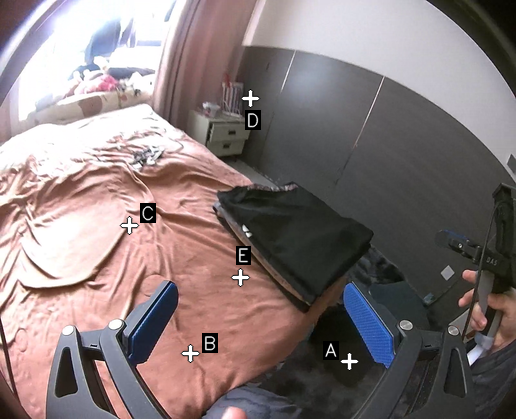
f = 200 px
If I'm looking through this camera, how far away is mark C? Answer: 43.1 cm
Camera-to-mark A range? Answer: 68.3 cm
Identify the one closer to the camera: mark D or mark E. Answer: mark E
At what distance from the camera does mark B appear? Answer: 26.4 cm
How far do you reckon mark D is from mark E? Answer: 167.5 cm
